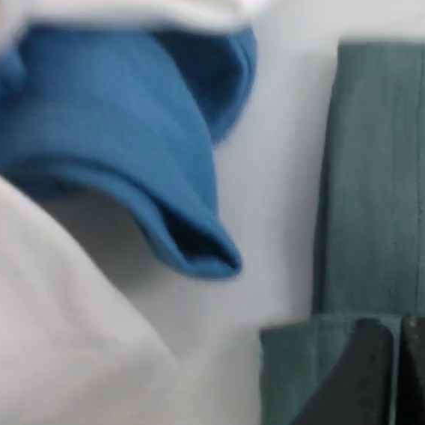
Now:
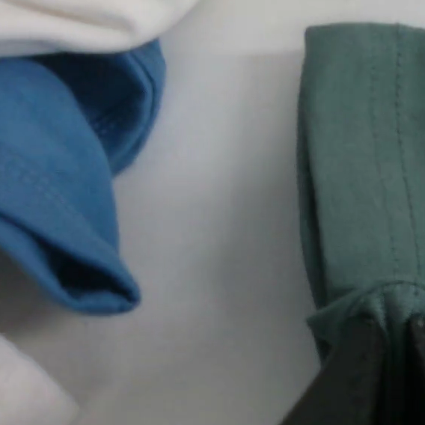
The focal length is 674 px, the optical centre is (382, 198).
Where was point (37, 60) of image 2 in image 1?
[151, 34]
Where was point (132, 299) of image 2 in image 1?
[235, 267]
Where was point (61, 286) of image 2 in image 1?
[178, 249]
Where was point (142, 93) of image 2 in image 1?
[239, 72]
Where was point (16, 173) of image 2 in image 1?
[141, 140]
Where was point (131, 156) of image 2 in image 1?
[227, 131]
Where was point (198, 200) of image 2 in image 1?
[286, 176]
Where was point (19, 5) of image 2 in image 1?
out of view
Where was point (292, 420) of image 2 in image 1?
on the gripper
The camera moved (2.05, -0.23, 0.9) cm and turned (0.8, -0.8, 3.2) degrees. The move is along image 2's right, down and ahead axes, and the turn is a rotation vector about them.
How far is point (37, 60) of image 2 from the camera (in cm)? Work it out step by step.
Same point in image 1: (151, 34)
Lens distortion: small
Corrected for the turn = (151, 34) rotated by (-0.8, 0.8, -3.2) degrees = (154, 57)
Disparity in x = 154 − 37 = 117 px
Pixels from centre = 154 − 382 = -228 px
Depth = (focal length × move right − pixels from centre × move ahead) ÷ disparity = (674 × 2.05 − (-228) × 0.9) ÷ 117 = (1381.7 − (-205.2)) ÷ 117 = 1586.9 ÷ 117 = 13.6 cm
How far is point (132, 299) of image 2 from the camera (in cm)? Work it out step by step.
Same point in image 1: (235, 267)
Lens distortion: small
Corrected for the turn = (235, 267) rotated by (-0.8, 0.8, -3.2) degrees = (249, 284)
Disparity in x = 249 − 132 = 117 px
Pixels from centre = 249 − 382 = -133 px
Depth = (focal length × move right − pixels from centre × move ahead) ÷ disparity = (674 × 2.05 − (-133) × 0.9) ÷ 117 = (1381.7 − (-119.7)) ÷ 117 = 1501.4 ÷ 117 = 12.8 cm
